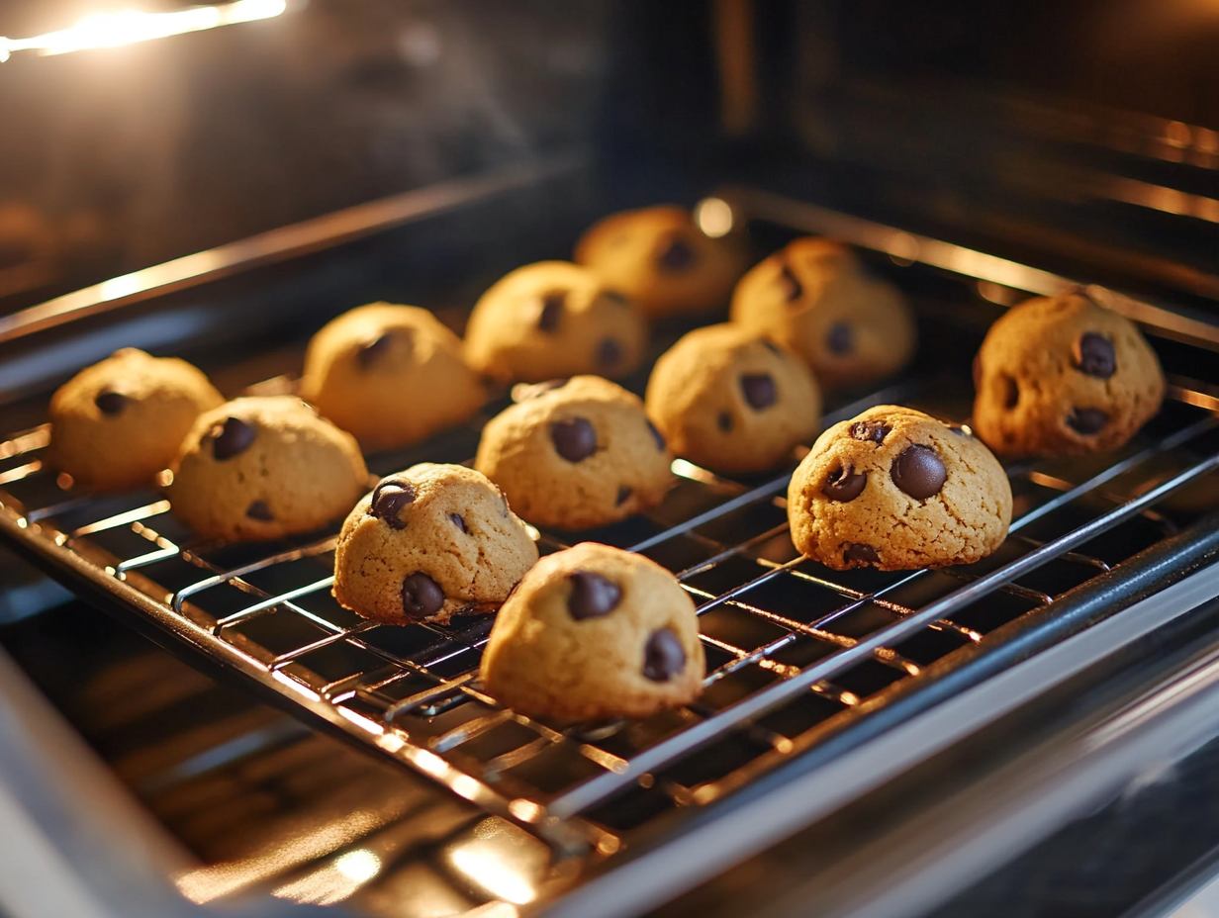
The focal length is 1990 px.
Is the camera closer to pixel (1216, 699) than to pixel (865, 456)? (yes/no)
Yes.
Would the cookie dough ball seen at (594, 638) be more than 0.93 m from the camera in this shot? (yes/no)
No.
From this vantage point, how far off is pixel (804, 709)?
Depth: 0.503 m.
